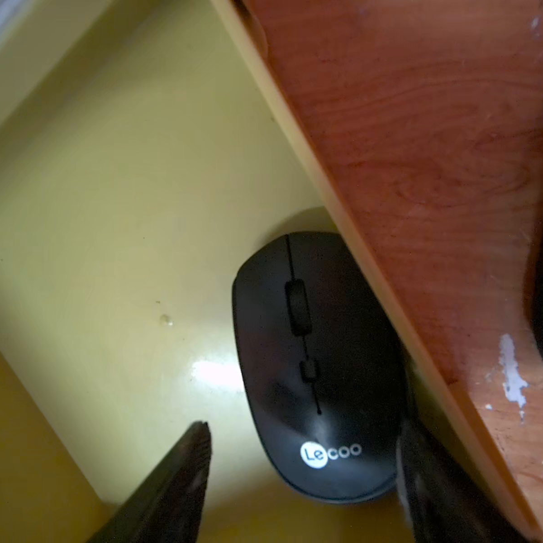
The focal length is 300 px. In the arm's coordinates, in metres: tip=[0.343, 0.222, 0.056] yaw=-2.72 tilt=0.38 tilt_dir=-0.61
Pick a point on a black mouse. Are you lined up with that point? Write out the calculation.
Black mouse: pixel (314, 367)
Where the gripper would land: (312, 431)
Error right in the picture ≈ 0.000 m
Error up in the picture ≈ 0.019 m
Picture right, in the arm's axes = (cos(yaw), sin(yaw)) = (cos(-2.72), sin(-2.72)) = (-0.912, -0.409)
Picture up, in the arm's axes = (-sin(yaw), cos(yaw)) = (0.409, -0.912)
Move = error right × picture right + error up × picture up = 0.000 × (-0.912, -0.409) + 0.019 × (0.409, -0.912) = (0.008, -0.017) m
New position = tip + move = (0.343, 0.222) + (0.008, -0.017) = (0.351, 0.205) m
Distance to move = √(0.008² + (-0.017)²) = 0.019 m
Lined up (within 0.02 m)? 0.019 < 0.02, so yes
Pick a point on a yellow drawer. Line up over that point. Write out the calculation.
Yellow drawer: pixel (94, 211)
Where the gripper would land: (312, 431)
Error right in the picture ≈ -0.107 m
Error up in the picture ≈ 0.067 m
Picture right, in the arm's axes = (cos(yaw), sin(yaw)) = (cos(-2.72), sin(-2.72)) = (-0.912, -0.409)
Picture up, in the arm's axes = (-sin(yaw), cos(yaw)) = (0.409, -0.912)
Move = error right × picture right + error up × picture up = -0.107 × (-0.912, -0.409) + 0.067 × (0.409, -0.912) = (0.125, -0.017) m
New position = tip + move = (0.343, 0.222) + (0.125, -0.017) = (0.468, 0.205) m
Distance to move = √(0.125² + (-0.017)²) = 0.126 m
Lined up before moving (within 0.02 m)? 0.126 ≥ 0.02, so no
